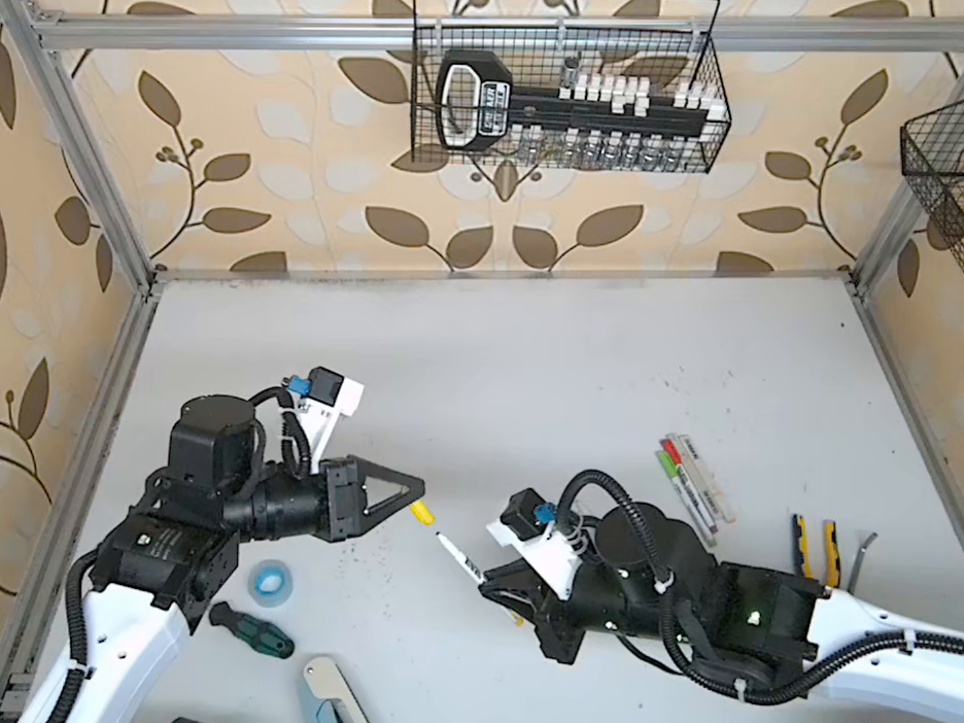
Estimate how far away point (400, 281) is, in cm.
124.6
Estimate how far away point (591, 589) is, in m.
0.626
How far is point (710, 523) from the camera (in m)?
0.958
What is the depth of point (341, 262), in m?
1.273
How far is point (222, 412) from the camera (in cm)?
58.3
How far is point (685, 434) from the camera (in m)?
1.039
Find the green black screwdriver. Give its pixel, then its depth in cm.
(266, 637), 84.7 cm
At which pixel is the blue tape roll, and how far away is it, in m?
(270, 582), 0.911 m
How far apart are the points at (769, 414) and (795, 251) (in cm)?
33.2
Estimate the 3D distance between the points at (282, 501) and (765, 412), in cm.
72.8
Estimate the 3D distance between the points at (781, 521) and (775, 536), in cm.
2.5
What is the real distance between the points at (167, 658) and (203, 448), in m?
0.145
